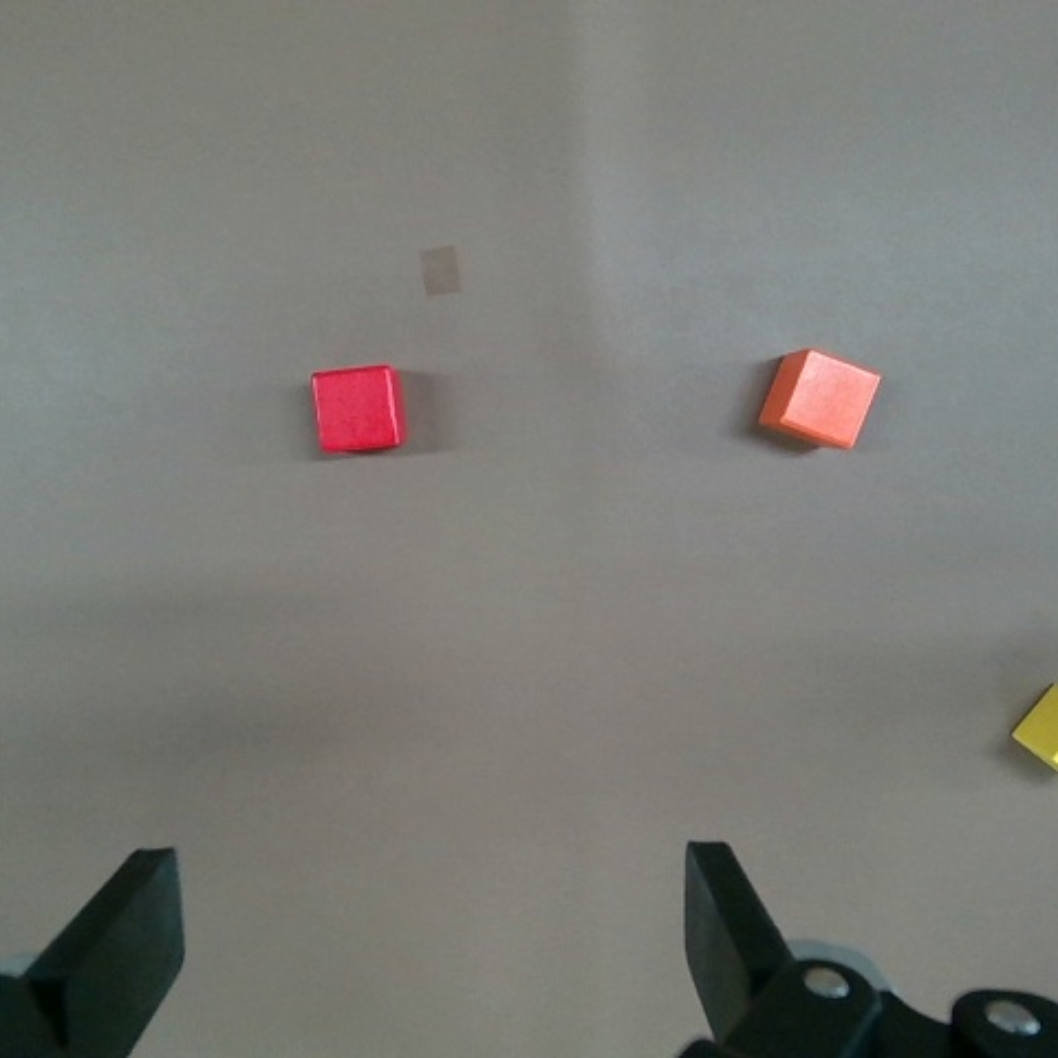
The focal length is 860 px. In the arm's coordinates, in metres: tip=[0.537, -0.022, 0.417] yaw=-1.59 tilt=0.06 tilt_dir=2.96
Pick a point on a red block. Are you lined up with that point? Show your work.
Red block: pixel (360, 408)
Where the gripper would land: (483, 541)
Error right in the image ≈ -0.073 m
Error up in the image ≈ 0.091 m
Image right, in the arm's axes = (cos(yaw), sin(yaw)) = (cos(-1.59), sin(-1.59)) = (-0.019, -1.000)
Image up, in the arm's axes = (-sin(yaw), cos(yaw)) = (1.000, -0.019)
Move = error right × image right + error up × image up = -0.073 × (-0.019, -1.000) + 0.091 × (1.000, -0.019) = (0.092, 0.071) m
Goal = tip + move = (0.537, -0.022) + (0.092, 0.071) = (0.629, 0.049) m
Length of the move = √(0.092² + 0.071²) = 0.116 m
Lined up (within 0.02 m)? 0.116 ≥ 0.02, so no
